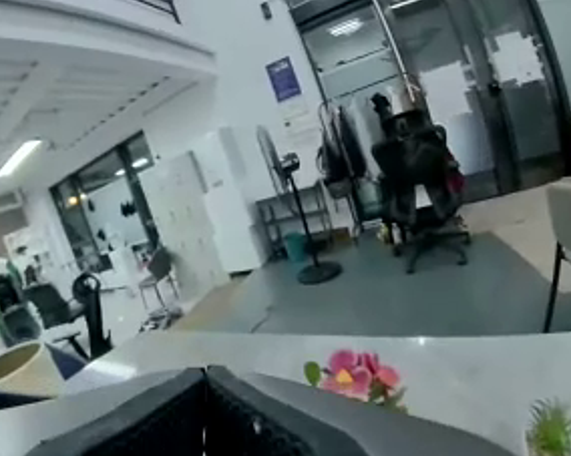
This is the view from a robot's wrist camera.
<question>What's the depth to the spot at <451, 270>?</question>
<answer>It's roughly 218 centimetres from the lens.</answer>
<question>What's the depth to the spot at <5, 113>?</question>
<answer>It's roughly 215 centimetres from the lens.</answer>
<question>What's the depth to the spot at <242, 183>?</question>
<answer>It's roughly 351 centimetres from the lens.</answer>
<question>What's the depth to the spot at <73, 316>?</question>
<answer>It's roughly 292 centimetres from the lens.</answer>
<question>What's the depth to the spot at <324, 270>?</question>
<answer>It's roughly 283 centimetres from the lens.</answer>
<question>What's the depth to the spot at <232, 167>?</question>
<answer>It's roughly 347 centimetres from the lens.</answer>
